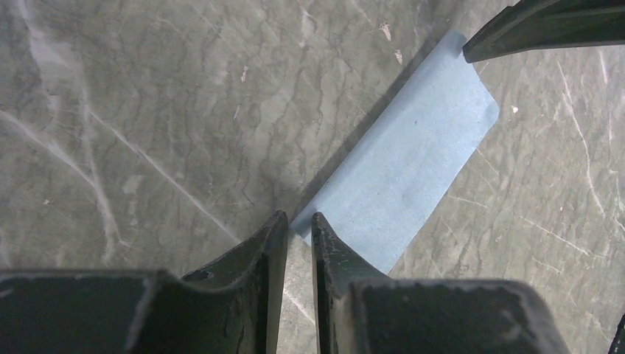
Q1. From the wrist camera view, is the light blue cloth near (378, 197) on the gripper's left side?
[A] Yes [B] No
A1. B

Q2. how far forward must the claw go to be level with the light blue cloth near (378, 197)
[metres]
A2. 0.021 m

